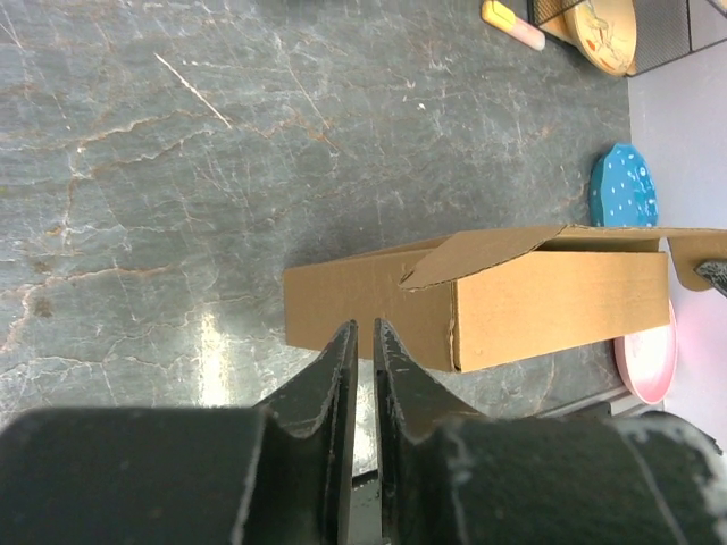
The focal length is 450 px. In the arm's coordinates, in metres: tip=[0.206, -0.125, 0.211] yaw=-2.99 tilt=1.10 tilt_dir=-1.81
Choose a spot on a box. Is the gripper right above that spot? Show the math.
Box: pixel (545, 301)
Where the gripper would land: (196, 322)
Error right in the image: about 0.146 m
Error up in the image: about 0.012 m
Image right, in the arm's axes = (cos(yaw), sin(yaw)) = (cos(-2.99), sin(-2.99)) = (-0.989, -0.151)
Image up, in the arm's axes = (-sin(yaw), cos(yaw)) = (0.151, -0.989)
Move = error right * image right + error up * image up = 0.146 * (-0.989, -0.151) + 0.012 * (0.151, -0.989) = (-0.143, -0.034) m
New position = tip + move = (0.206, -0.125) + (-0.143, -0.034) = (0.063, -0.159) m
Length of the move = sqrt((-0.143)^2 + (-0.034)^2) = 0.147 m
Lined up (within 0.02 m)? 0.147 >= 0.02, so no
